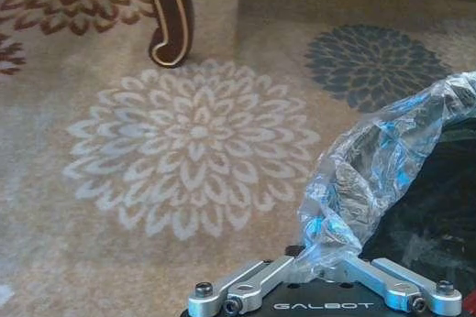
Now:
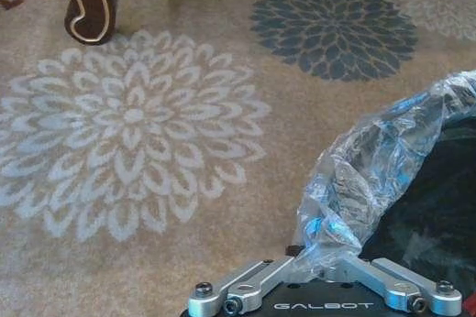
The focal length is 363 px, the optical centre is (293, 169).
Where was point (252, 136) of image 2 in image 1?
[302, 161]
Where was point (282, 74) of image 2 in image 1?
[331, 108]
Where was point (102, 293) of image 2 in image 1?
[163, 283]
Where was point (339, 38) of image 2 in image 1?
[385, 81]
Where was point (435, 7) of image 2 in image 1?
[474, 59]
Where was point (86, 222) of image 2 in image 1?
[154, 220]
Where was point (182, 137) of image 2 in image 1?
[240, 155]
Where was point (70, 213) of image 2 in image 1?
[140, 210]
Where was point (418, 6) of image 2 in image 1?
[459, 57]
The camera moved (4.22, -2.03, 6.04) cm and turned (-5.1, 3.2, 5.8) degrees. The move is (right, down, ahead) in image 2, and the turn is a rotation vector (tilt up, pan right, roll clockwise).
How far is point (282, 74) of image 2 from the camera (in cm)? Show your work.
Match in image 1: (331, 108)
Lens distortion: small
Corrected for the turn = (331, 108) rotated by (5.1, -3.2, -5.8) degrees = (303, 72)
Disparity in x = 303 - 282 = 21 px
Pixels from centre = 303 - 293 = 10 px
Depth = (focal length * move right - pixels from centre * move ahead) / disparity = (363 * 4.22 - 10 * 6.04) / 21 = (1531.86 - 60.4) / 21 = 1471.46 / 21 = 70.1 cm
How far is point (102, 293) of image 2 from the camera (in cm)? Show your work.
Match in image 1: (163, 283)
Lens distortion: small
Corrected for the turn = (163, 283) rotated by (5.1, -3.2, -5.8) degrees = (154, 264)
Disparity in x = 154 - 102 = 52 px
Pixels from centre = 154 - 293 = -139 px
Depth = (focal length * move right - pixels from centre * move ahead) / disparity = (363 * 4.22 - (-139) * 6.04) / 52 = (1531.86 - (-839.56)) / 52 = 2371.42 / 52 = 45.6 cm
